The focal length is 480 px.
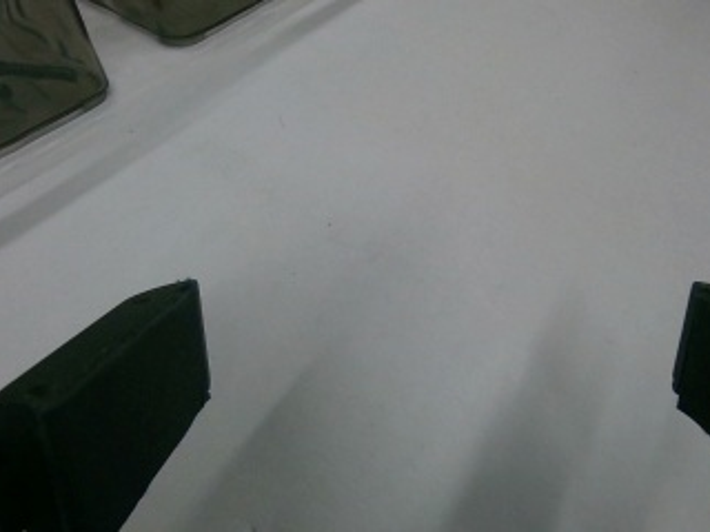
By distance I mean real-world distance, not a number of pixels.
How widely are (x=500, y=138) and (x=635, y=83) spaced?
0.082 m

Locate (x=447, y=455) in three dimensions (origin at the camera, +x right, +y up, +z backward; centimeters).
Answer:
(2.2, -4.5, -11.4)

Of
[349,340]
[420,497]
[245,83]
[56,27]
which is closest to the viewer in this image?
[420,497]

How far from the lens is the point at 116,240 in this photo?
0.145 meters

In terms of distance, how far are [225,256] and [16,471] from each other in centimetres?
9.2

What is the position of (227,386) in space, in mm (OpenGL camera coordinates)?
(-31, -30, -122)

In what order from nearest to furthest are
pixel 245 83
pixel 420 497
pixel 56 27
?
pixel 420 497
pixel 56 27
pixel 245 83

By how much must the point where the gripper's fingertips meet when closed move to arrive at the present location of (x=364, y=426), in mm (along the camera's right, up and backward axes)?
(-17, -31, -5)

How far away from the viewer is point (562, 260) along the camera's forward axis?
0.484ft

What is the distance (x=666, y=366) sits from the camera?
0.421 ft

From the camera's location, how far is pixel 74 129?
17.0 cm

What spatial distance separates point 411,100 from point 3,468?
17.0 cm

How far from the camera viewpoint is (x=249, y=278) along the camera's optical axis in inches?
5.49

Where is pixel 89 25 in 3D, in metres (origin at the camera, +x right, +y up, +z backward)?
(-0.107, 0.098, -0.205)

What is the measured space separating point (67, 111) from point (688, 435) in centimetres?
21.4

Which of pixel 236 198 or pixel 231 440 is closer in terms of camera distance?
pixel 231 440

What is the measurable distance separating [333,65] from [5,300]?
5.47 inches

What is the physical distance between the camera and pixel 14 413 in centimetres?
5.4

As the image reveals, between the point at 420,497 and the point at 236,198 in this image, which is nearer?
the point at 420,497

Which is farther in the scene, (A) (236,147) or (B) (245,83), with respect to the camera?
(B) (245,83)

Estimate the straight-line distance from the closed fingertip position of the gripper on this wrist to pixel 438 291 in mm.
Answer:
28

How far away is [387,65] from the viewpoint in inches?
7.88

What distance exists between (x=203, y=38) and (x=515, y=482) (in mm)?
198

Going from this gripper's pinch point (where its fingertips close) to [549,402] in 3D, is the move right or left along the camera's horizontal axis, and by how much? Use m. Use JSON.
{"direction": "right", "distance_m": 0.031}

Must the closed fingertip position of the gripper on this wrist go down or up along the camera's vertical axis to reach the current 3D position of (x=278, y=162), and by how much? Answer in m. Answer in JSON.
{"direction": "up", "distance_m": 0.042}

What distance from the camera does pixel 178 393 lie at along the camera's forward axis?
0.079 meters

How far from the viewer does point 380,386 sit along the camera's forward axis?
12.3 centimetres
